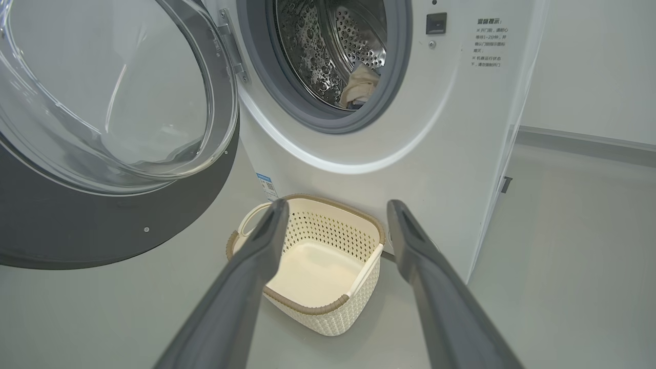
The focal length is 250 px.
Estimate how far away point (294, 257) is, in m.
0.64
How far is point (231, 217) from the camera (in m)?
0.83
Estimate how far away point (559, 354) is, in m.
0.39
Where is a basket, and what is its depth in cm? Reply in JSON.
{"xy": [320, 288], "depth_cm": 54.9}
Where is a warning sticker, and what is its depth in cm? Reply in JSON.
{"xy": [488, 46], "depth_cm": 25.9}
